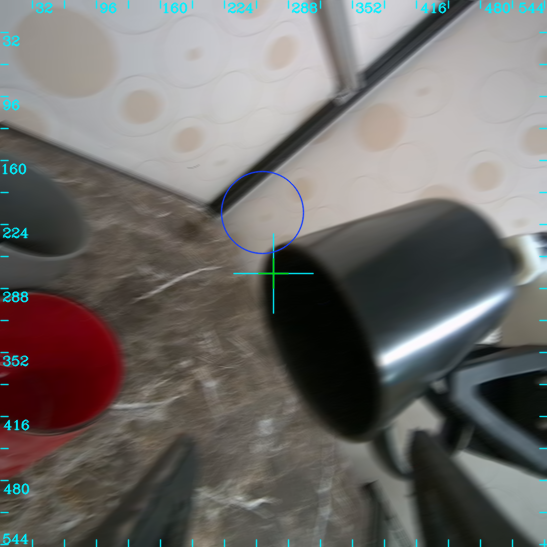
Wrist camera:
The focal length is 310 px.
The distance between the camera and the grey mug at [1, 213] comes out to 21cm.
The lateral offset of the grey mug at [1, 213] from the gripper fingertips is 21cm left.
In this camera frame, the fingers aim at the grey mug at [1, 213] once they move up.
